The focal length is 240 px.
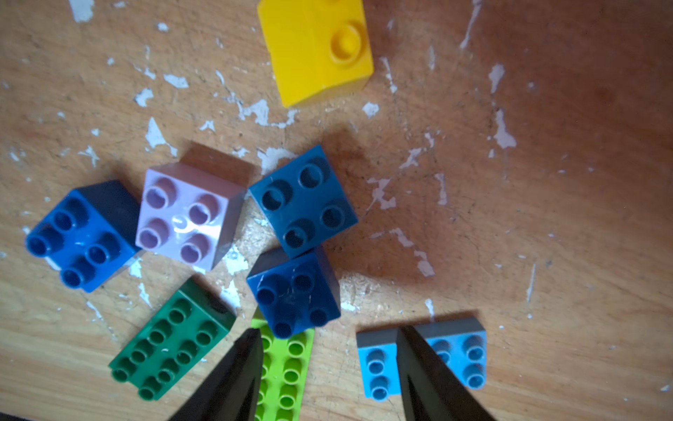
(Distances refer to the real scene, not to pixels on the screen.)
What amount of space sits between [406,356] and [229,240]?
87 mm

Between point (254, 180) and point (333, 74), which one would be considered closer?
point (333, 74)

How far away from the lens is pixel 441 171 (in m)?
0.105

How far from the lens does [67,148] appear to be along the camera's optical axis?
0.106m

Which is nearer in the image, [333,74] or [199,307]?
[333,74]

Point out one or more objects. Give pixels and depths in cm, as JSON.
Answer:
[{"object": "blue brick", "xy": [293, 291], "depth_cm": 9.9}, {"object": "lime plate", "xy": [287, 364], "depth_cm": 12.1}, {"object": "light blue plate", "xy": [375, 367], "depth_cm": 12.0}]

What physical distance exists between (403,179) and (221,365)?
0.310ft

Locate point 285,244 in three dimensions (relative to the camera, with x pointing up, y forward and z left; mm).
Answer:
(-15, 93, 17)

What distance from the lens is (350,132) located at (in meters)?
0.102

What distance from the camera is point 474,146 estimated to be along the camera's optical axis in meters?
0.103

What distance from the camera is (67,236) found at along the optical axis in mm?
97

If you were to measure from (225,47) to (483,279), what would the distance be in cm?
15.4

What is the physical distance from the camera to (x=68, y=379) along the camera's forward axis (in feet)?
0.460

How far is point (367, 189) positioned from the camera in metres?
0.108

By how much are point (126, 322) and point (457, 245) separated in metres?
0.180

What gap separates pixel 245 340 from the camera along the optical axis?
8.6cm

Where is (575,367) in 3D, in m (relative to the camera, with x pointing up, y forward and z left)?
(-0.085, 0.133, -0.139)

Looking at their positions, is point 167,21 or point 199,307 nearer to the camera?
point 167,21
